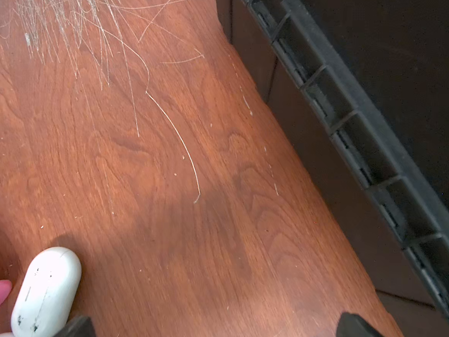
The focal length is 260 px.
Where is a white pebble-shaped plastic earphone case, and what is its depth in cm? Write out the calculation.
Position in the image: (42, 308)
Edges: (21, 287), (71, 305)
Span in pixels = sqrt((71 - 21)**2 + (305 - 287)**2) = 53 px
True span ~ 3.9 cm
Distance from the camera = focal length * true span / span in pixels = 260 * 3.9 / 53 = 19.1 cm
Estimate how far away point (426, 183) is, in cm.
10.5
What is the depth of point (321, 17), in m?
0.121
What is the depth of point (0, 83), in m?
0.265
